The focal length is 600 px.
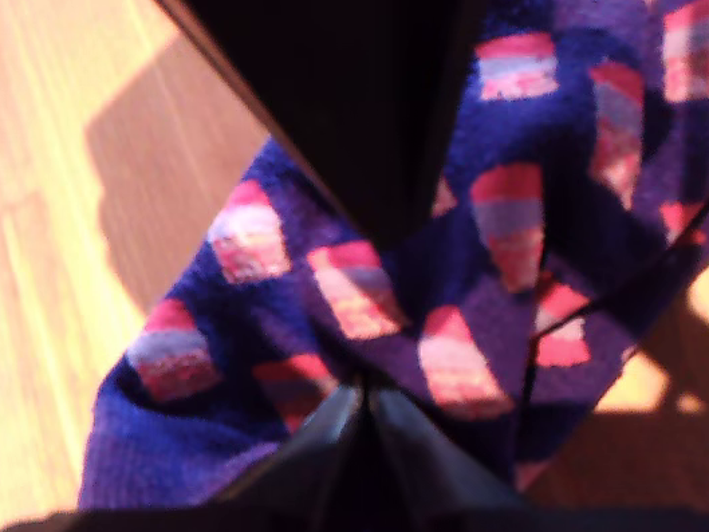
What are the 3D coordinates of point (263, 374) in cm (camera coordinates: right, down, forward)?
(-1.9, 2.3, 12.7)

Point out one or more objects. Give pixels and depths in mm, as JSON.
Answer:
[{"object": "checked knit", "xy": [511, 197], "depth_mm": 114}]

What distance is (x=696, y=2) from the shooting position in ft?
0.40

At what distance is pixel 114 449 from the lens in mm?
117

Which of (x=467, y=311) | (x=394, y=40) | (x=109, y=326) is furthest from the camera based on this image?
(x=109, y=326)

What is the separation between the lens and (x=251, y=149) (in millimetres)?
161

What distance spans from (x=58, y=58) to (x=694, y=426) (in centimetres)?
19.7

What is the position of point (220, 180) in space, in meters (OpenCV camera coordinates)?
(-0.036, -0.023, 0.163)

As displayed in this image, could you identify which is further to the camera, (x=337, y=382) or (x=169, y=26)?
(x=169, y=26)

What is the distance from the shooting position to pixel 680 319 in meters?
0.12

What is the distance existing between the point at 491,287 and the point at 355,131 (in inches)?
1.94

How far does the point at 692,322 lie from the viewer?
12.3cm

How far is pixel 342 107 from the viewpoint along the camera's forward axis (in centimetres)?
7.3

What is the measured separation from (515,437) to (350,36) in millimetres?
80

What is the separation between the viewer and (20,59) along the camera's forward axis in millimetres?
193

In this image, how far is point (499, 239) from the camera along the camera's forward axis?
0.11 m

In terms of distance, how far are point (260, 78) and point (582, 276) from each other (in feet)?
0.25
